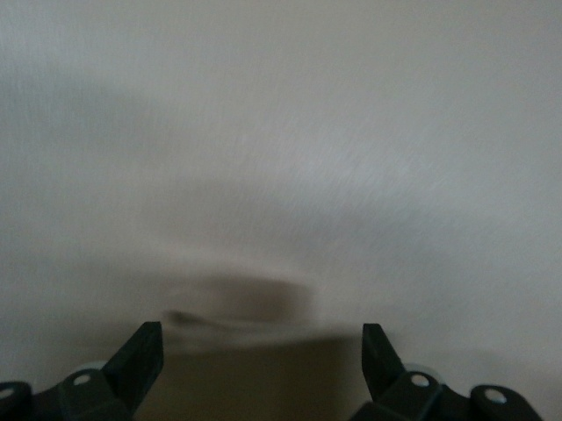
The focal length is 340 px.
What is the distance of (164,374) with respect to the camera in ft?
0.540

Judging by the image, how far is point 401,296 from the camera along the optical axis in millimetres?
191

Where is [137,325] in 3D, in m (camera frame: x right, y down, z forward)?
(-0.068, 0.052, 0.157)

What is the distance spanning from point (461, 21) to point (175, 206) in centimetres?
16.7

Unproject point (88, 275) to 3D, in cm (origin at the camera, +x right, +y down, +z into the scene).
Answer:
(-8.5, 2.7, 14.8)

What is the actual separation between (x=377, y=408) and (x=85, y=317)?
0.129 meters

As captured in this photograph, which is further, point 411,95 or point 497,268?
point 497,268

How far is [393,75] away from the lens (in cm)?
16.6

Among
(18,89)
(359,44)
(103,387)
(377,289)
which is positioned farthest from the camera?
(377,289)

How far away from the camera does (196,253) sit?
6.21 inches

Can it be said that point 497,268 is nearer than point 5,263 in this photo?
No

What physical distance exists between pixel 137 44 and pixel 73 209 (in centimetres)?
7.3

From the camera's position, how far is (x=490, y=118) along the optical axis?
18.4 centimetres

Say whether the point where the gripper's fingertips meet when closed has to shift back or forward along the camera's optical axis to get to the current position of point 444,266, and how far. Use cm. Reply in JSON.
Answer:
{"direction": "forward", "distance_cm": 3.1}

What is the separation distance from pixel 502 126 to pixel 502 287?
3.84 inches

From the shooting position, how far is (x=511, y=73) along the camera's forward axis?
18.2cm

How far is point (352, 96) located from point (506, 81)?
0.091 meters

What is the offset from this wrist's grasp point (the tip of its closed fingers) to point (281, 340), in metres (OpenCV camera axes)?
(0.009, 0.004, 0.013)

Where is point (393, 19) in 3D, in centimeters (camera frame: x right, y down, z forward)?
(5.2, -9.3, 16.0)

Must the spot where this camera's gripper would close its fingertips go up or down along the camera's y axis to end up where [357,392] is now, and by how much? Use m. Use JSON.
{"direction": "down", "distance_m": 0.041}

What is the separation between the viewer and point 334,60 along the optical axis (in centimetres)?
15.7

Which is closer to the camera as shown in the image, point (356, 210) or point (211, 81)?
point (211, 81)

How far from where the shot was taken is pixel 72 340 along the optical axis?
151 millimetres

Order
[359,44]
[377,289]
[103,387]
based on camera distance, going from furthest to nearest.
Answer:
[377,289] > [359,44] > [103,387]

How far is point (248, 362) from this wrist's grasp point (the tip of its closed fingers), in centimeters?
1.9

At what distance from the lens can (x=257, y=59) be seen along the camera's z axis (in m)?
0.149

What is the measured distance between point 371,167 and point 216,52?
0.090 meters
